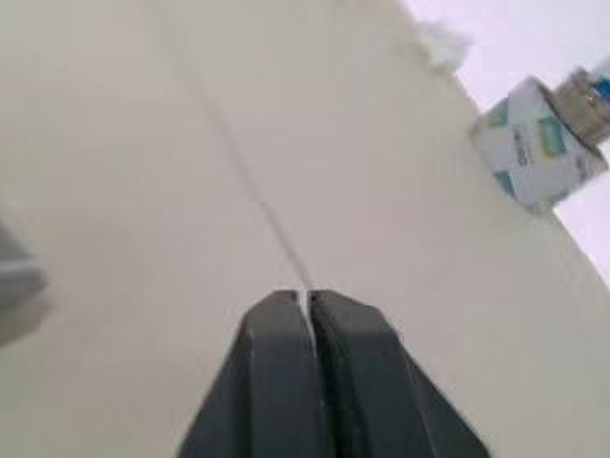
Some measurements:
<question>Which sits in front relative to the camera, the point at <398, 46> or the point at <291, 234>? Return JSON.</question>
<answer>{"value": "point at <291, 234>"}</answer>
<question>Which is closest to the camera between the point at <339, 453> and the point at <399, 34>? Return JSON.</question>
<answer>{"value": "point at <339, 453>"}</answer>
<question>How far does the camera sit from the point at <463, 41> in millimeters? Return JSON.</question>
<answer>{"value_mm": 563}</answer>
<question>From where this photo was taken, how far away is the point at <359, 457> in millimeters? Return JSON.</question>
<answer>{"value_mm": 62}</answer>
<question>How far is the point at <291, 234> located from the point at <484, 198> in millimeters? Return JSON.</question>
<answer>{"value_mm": 232}</answer>
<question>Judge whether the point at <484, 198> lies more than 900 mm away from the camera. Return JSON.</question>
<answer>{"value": false}</answer>
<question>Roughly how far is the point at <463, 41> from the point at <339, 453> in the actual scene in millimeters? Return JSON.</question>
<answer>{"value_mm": 544}</answer>
